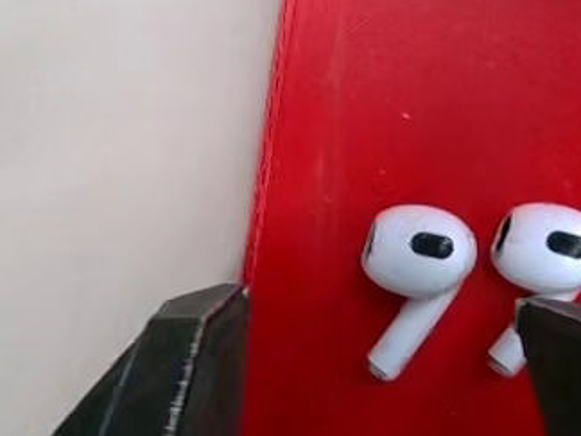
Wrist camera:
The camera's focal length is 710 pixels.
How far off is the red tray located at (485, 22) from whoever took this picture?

11.9 cm

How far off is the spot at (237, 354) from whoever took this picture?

10.7 cm

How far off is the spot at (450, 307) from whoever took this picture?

12.5 cm

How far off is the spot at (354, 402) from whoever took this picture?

12.6 cm

